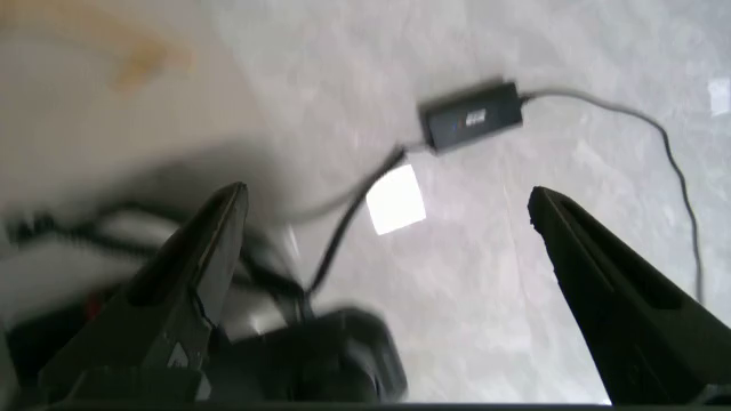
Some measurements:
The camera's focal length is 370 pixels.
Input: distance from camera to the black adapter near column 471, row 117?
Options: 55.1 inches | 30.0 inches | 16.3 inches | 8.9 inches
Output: 30.0 inches
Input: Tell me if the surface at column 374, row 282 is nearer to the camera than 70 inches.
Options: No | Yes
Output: Yes
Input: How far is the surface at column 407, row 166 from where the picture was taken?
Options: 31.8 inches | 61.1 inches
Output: 31.8 inches
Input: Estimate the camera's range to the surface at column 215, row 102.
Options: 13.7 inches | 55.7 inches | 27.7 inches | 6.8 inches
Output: 27.7 inches
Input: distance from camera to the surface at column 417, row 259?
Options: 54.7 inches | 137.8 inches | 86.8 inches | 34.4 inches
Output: 34.4 inches
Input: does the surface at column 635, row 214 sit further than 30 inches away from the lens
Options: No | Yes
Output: Yes
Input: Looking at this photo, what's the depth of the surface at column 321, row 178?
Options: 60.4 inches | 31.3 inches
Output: 31.3 inches
